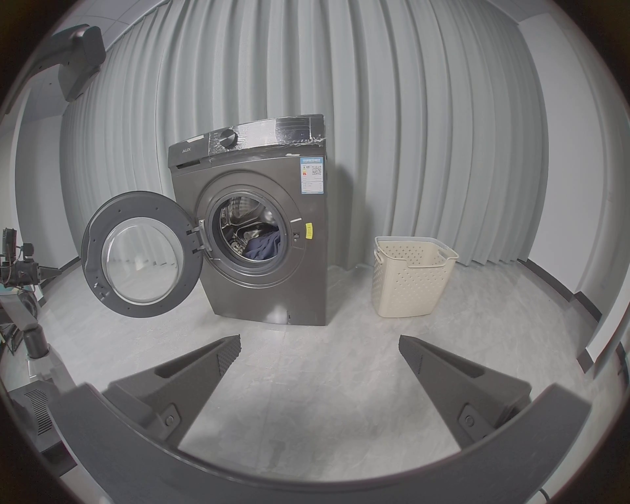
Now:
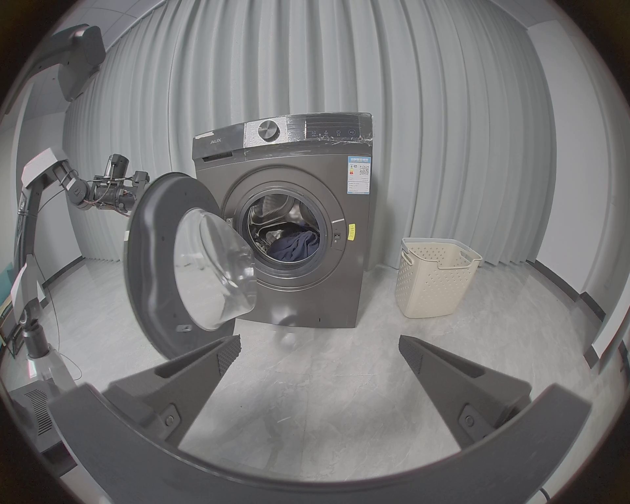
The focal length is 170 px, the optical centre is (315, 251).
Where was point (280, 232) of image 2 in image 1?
[257, 232]
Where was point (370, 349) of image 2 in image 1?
[338, 347]
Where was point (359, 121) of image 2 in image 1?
[310, 123]
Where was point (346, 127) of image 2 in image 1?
[298, 130]
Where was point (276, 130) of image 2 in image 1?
[234, 138]
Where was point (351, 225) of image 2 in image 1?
[308, 224]
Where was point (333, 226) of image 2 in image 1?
[291, 225]
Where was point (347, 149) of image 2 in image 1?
[299, 150]
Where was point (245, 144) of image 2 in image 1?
[210, 151]
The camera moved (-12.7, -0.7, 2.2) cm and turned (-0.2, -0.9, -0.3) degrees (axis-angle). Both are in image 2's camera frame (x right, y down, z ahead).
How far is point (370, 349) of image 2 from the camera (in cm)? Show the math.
In image 1: (338, 347)
Lens distortion: too large to triangulate
Estimated depth: about 64.6 cm
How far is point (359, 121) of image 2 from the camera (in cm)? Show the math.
In image 1: (310, 123)
Lens distortion: too large to triangulate
Estimated depth: about 39.1 cm
